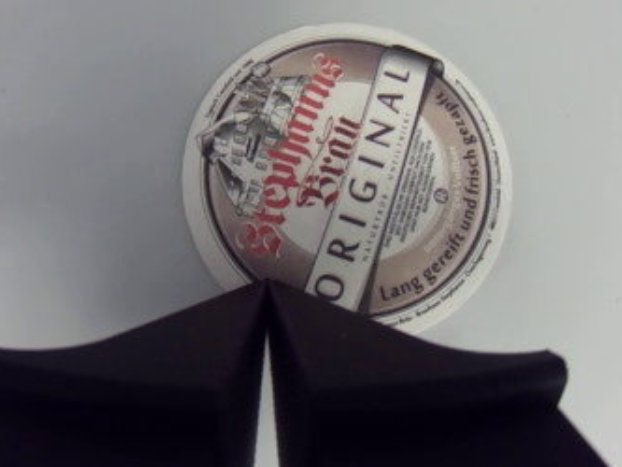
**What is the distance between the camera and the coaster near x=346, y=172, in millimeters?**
124 mm

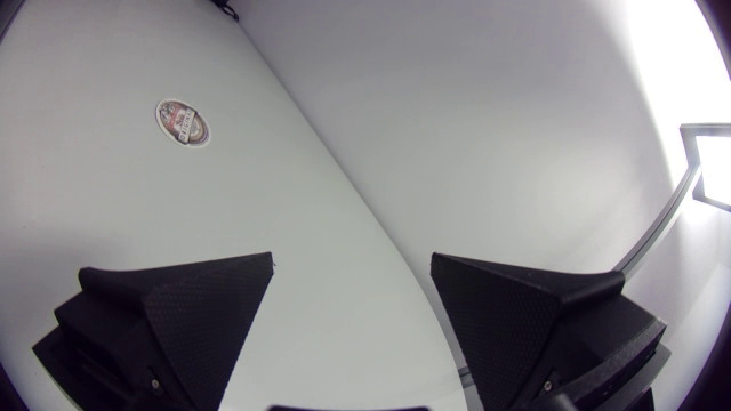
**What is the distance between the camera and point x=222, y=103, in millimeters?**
428 mm

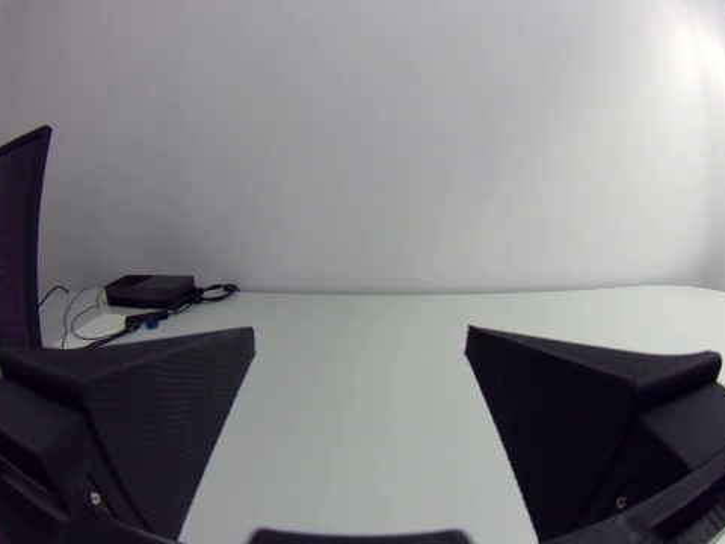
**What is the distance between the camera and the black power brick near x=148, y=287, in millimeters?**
726 mm

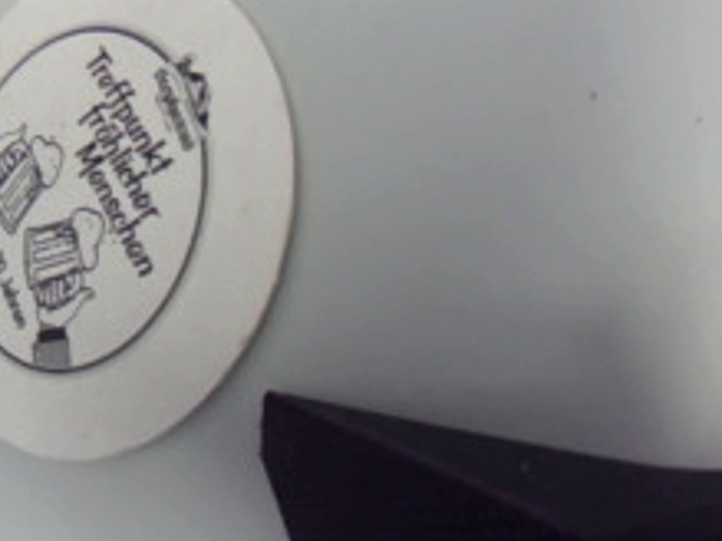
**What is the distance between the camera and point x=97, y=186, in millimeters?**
135 mm

